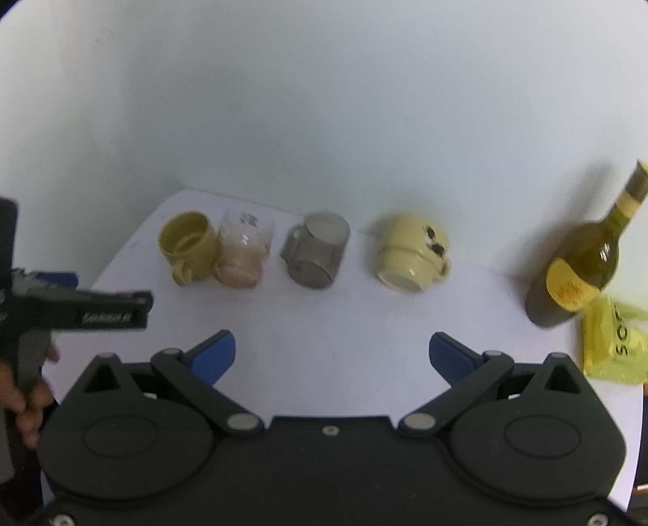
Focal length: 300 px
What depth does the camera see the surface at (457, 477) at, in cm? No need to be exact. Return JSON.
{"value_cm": 4}
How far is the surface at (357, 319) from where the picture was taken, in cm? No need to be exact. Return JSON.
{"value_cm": 37}
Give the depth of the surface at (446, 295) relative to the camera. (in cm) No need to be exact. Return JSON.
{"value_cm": 38}
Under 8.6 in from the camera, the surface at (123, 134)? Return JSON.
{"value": false}
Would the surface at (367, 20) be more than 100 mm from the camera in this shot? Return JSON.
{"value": true}
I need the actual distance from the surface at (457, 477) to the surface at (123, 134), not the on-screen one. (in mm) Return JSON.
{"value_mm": 727}
